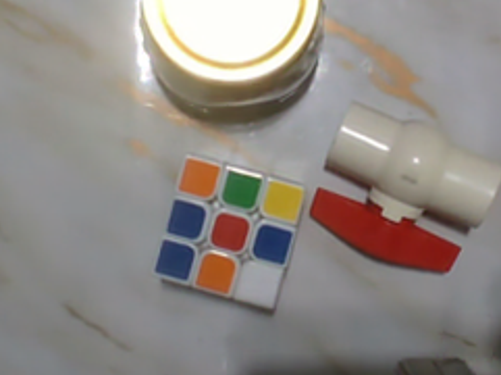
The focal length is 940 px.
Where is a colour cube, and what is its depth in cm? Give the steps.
Pixel: (225, 253)
Opposite edges: (213, 294), (248, 170)
Apparent size = √((248 - 213)² + (294 - 170)²) = 129 px
True size ≈ 5.5 cm
Distance from the camera = focal length × true size / apparent size = 940 × 5.5 / 129 = 40.1 cm
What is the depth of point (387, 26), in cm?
45.7
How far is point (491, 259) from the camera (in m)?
0.457
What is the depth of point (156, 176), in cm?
45.2
